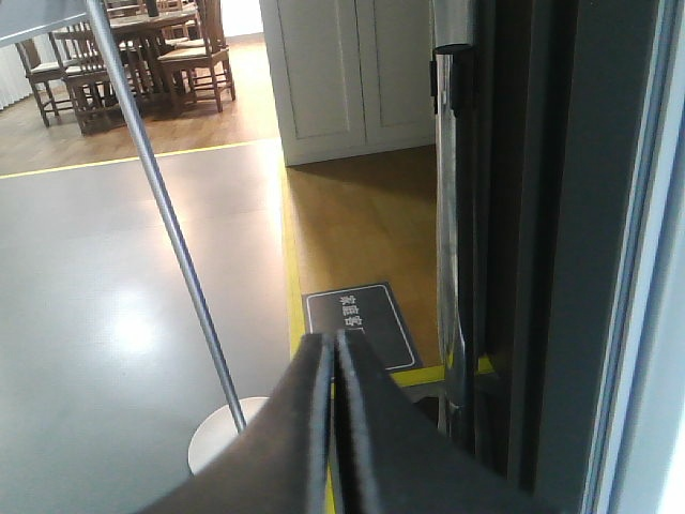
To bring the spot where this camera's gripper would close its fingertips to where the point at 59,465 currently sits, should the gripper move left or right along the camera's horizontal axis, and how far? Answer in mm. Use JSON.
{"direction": "left", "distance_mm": 666}

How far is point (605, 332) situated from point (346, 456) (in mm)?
281

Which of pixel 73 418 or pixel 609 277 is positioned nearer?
pixel 609 277

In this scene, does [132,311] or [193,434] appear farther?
[132,311]

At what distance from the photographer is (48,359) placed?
1677 millimetres

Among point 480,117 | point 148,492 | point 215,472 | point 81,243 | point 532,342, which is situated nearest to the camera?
point 215,472

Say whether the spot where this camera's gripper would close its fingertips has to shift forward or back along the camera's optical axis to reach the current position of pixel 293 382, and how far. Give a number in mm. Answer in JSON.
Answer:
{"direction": "back", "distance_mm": 28}

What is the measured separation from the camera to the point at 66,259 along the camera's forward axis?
2297 millimetres

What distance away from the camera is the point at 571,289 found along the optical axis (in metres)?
0.325

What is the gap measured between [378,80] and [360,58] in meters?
0.161

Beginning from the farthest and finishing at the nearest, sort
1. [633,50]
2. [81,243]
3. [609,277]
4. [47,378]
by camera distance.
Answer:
[81,243]
[47,378]
[609,277]
[633,50]

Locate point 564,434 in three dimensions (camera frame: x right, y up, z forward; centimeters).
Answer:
(16.3, -14.1, 37.2)

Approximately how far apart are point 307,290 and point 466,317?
2.992 ft

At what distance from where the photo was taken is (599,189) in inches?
11.32

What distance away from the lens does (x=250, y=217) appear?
2453 millimetres

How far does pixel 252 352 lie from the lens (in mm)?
1581

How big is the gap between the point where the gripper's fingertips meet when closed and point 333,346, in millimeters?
4

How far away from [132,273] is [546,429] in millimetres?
1972

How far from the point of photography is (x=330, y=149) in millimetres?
3053

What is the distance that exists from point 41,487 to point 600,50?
1445 millimetres

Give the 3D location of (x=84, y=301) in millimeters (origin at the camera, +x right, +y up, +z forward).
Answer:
(-921, -255, 1966)

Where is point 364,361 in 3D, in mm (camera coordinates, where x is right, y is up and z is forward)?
(6, -25, 101)

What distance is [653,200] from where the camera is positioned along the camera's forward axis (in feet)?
0.895

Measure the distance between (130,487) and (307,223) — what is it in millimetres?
1347

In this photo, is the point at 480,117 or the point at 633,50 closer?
the point at 633,50

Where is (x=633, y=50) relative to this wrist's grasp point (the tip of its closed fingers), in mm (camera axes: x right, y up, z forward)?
(142, 116, 130)

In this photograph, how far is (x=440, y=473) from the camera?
0.213 ft
